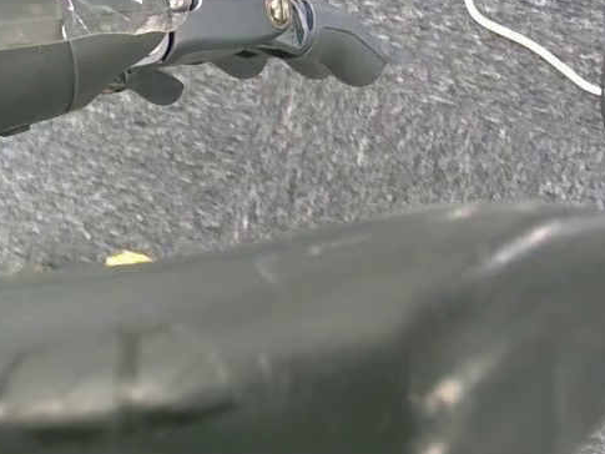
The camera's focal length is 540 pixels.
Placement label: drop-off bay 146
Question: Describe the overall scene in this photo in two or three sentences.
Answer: A close, slightly blurry view shows a large dark, shiny surface filling the lower part of the frame, with a grey mechanical hand or gripper reaching in at the top left. Behind them is a speckled grey carpet. A white cord lies at the top right, and a small bit of yellow peeks out at the left.

Question: If I'm looking through this camera, how far away is the grey carpet located at (412,129)? [cm] Answer in a sentence.
Answer: It's roughly 38.5 centimeters from the lens.

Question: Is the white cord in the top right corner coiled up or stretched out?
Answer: The visible part is stretched out in a gentle curve.

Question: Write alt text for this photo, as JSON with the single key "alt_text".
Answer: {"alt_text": "Grey robotic hand above a speckled grey carpet, with a large dark glossy surface in the foreground"}

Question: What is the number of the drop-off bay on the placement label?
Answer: The drop-off bay number is 146.

